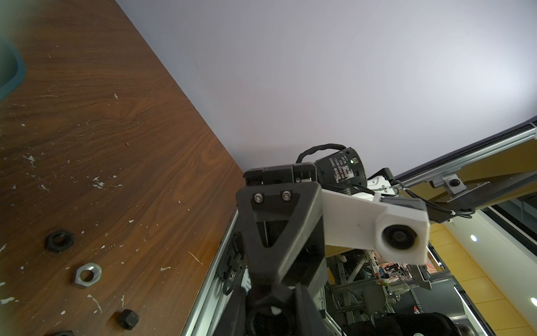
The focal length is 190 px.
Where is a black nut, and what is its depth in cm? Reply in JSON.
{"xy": [60, 239], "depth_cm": 22.0}
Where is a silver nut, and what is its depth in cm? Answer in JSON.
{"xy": [90, 266], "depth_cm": 22.6}
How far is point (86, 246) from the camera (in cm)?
23.9
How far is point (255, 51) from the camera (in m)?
0.506
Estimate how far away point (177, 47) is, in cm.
53.0
